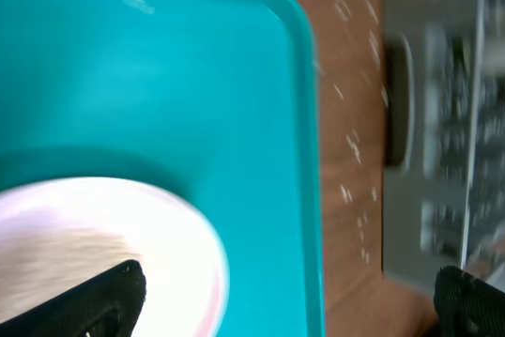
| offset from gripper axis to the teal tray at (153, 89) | Left: 95 millimetres, up: 29 millimetres. |
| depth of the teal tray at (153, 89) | 212 millimetres. |
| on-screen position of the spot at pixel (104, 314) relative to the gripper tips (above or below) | Below. |
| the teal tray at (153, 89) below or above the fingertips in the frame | Above. |
